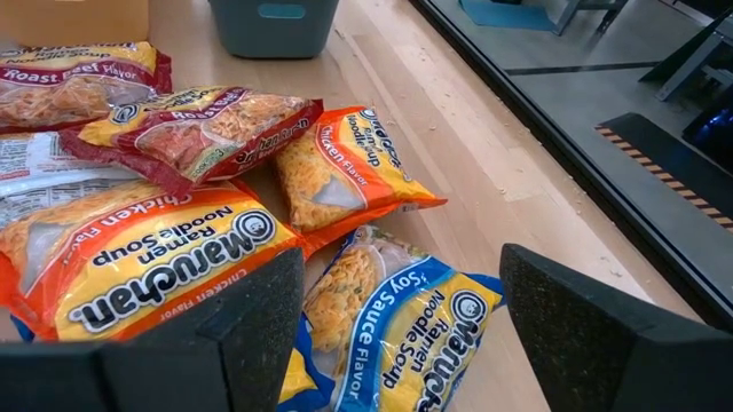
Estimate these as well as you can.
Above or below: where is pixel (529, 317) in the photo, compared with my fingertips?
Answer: below
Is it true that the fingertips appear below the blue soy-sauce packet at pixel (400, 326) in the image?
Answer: no
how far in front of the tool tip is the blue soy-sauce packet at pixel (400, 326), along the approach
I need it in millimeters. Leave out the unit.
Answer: 70
